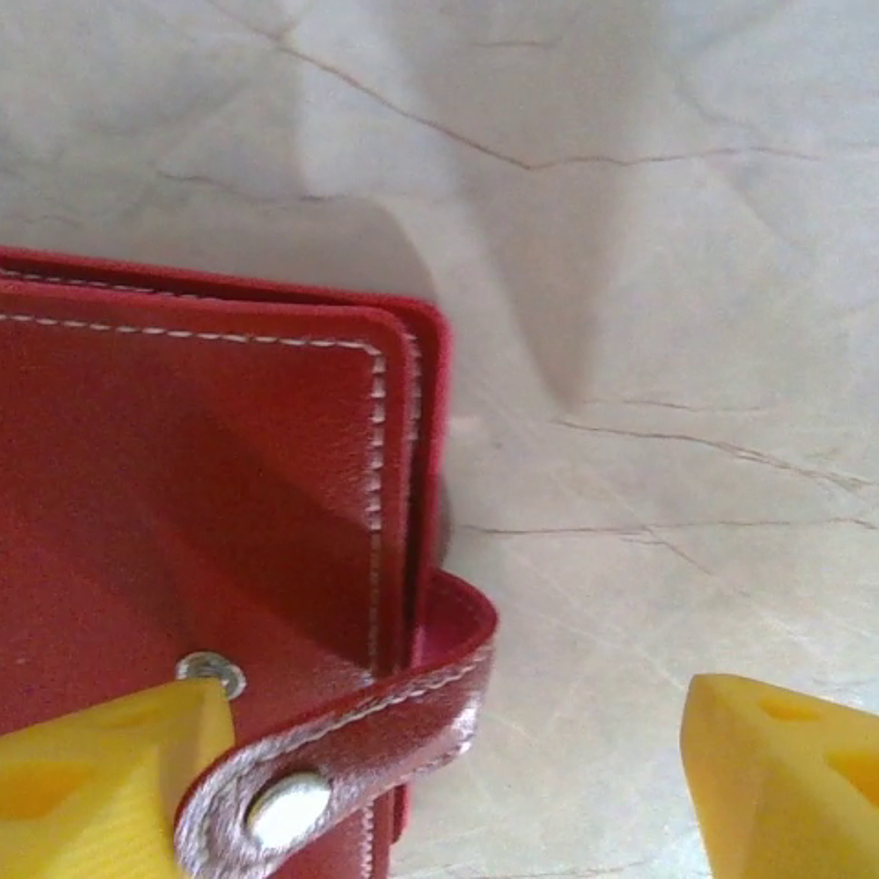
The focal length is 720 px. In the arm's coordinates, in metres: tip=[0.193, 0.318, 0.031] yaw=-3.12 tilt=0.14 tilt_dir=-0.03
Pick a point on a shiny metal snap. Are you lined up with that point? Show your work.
Shiny metal snap: at (202, 663)
Going straight down, the gripper lands at: (455, 713)
Error right in the picture ≈ -0.035 m
Error up in the picture ≈ 0.002 m
Picture right, in the arm's axes = (cos(yaw), sin(yaw)) = (cos(-3.12), sin(-3.12)) = (-1.000, -0.022)
Picture up, in the arm's axes = (-sin(yaw), cos(yaw)) = (0.022, -1.000)
Move = error right × picture right + error up × picture up = -0.035 × (-1.000, -0.022) + 0.002 × (0.022, -1.000) = (0.035, -0.001) m
Target = tip + move = (0.193, 0.318) + (0.035, -0.001) = (0.228, 0.317) m
Length of the move = √(0.035² + (-0.001)²) = 0.035 m
Lined up (within 0.02 m)? 0.035 ≥ 0.02, so no
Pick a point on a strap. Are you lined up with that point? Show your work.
Strap: at (303, 777)
Going straight down, the gripper lands at: (455, 713)
Error right in the picture ≈ -0.014 m
Error up in the picture ≈ 0.007 m (measured in the arm's xy plane; from this camera angle, the point appears below the landing spot)
Picture right, in the arm's axes = (cos(yaw), sin(yaw)) = (cos(-3.12), sin(-3.12)) = (-1.000, -0.022)
Picture up, in the arm's axes = (-sin(yaw), cos(yaw)) = (0.022, -1.000)
Move = error right × picture right + error up × picture up = -0.014 × (-1.000, -0.022) + 0.007 × (0.022, -1.000) = (0.014, -0.007) m
Target = tip + move = (0.193, 0.318) + (0.014, -0.007) = (0.207, 0.311) m
Length of the move = √(0.014² + (-0.007)²) = 0.016 m
Lined up (within 0.02 m)? 0.016 < 0.02, so yes
